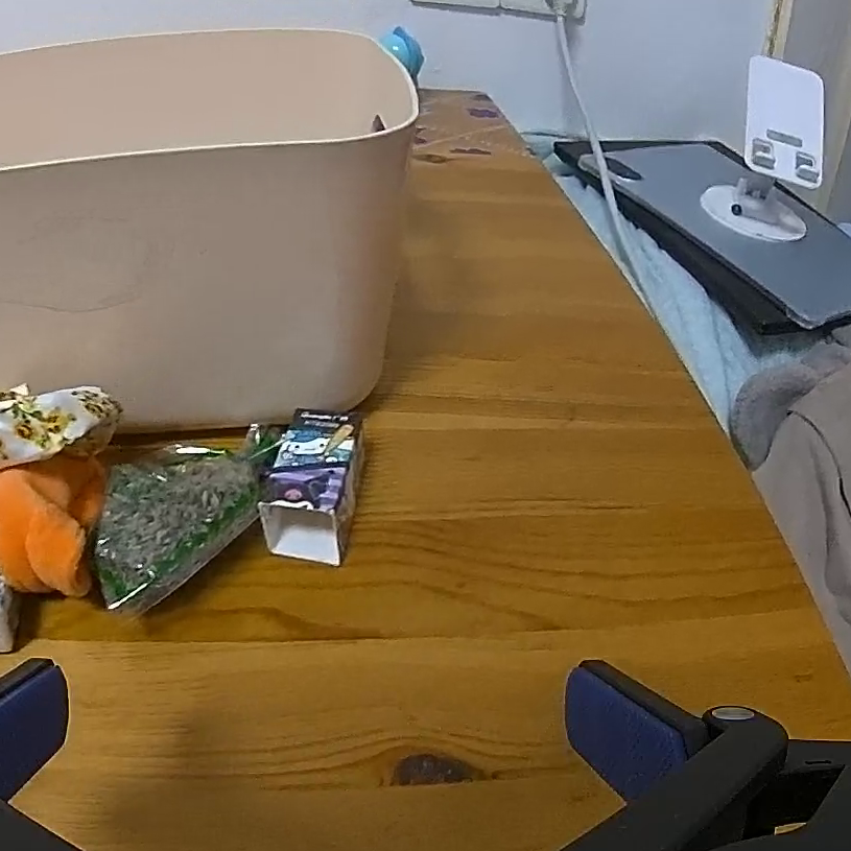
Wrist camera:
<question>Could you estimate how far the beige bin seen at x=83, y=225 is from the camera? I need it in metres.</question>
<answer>0.218 m</answer>
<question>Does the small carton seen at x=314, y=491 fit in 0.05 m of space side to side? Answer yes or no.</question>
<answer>yes</answer>
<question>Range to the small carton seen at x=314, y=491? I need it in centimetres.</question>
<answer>24.2 cm</answer>
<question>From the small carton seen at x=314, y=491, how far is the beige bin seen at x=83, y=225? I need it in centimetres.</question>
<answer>10.9 cm</answer>
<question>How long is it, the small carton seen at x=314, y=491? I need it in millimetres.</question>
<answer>51 mm</answer>
